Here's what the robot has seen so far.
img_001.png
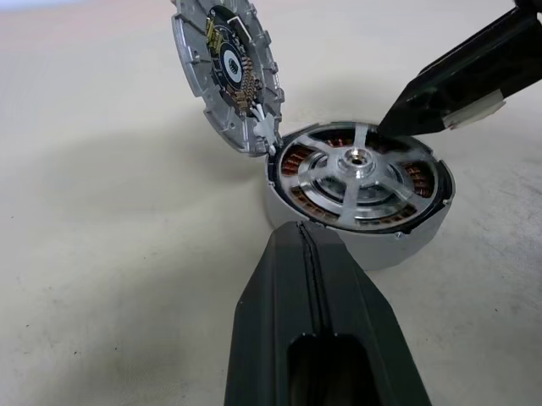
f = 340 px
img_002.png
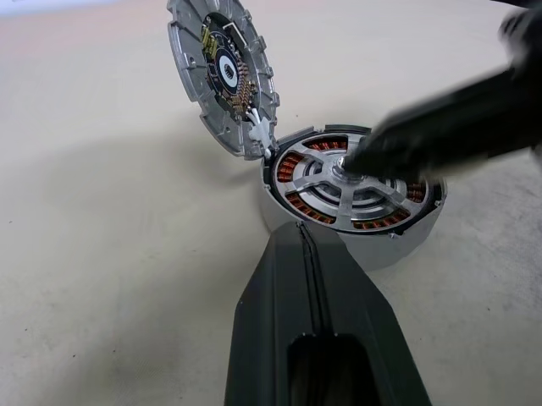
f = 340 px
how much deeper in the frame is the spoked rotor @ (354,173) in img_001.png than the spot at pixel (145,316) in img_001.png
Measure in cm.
It's 2.6 centimeters farther away.
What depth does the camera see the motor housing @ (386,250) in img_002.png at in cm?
About 14.3 centimeters.
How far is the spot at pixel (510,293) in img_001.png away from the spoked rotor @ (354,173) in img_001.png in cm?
Roughly 8.5 centimeters.
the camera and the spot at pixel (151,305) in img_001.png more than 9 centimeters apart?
Yes
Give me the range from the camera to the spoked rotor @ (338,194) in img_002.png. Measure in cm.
The depth is 16.1 centimeters.
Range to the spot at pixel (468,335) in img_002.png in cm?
Looks like 13.1 centimeters.
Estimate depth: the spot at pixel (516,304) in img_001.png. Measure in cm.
Close to 13.9 centimeters.
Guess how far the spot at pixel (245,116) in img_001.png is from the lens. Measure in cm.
It's roughly 16.2 centimeters from the lens.
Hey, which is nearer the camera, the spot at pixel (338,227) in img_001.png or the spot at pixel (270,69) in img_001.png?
That would be the spot at pixel (338,227) in img_001.png.
